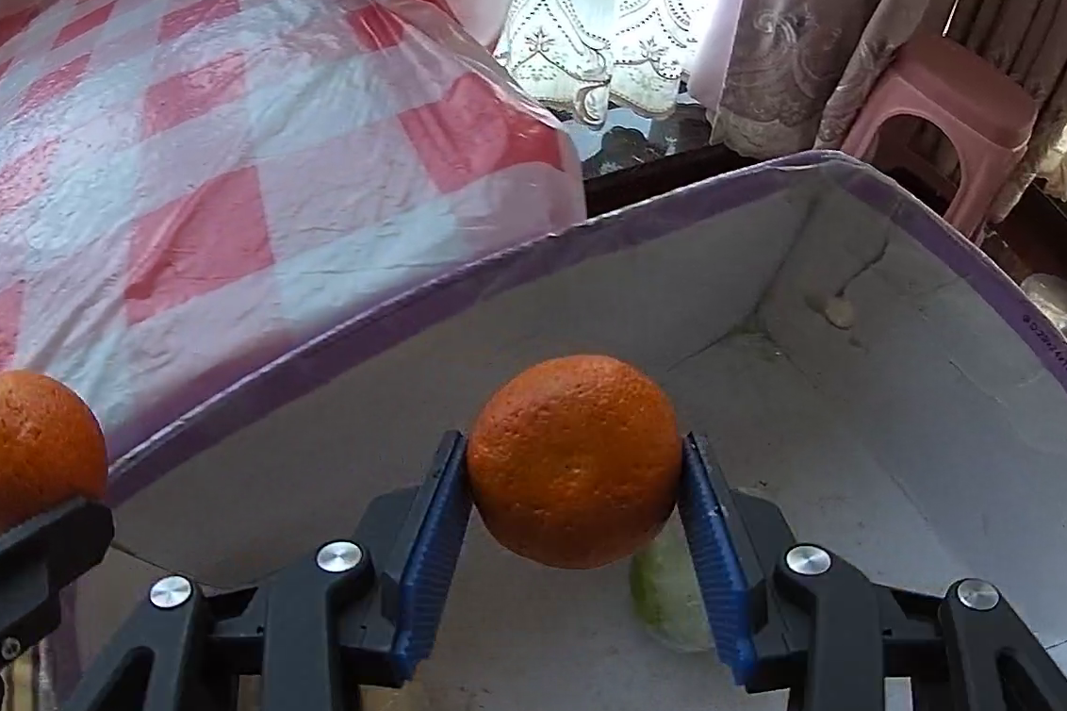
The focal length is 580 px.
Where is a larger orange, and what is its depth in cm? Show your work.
Position in the image: (574, 448)
Opposite edges: (467, 461), (681, 461)
Size in pixels = 681 - 467 = 214 px
Physical size ≈ 4.0 cm
Depth = focal length · physical size / size in pixels = 580 · 4.0 / 214 = 10.8 cm
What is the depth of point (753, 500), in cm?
9.5
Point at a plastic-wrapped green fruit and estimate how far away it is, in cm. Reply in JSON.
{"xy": [664, 585], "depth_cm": 18.1}
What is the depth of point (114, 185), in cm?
17.8
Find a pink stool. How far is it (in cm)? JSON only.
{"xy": [936, 82], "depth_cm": 76.0}
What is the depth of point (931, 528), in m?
0.225
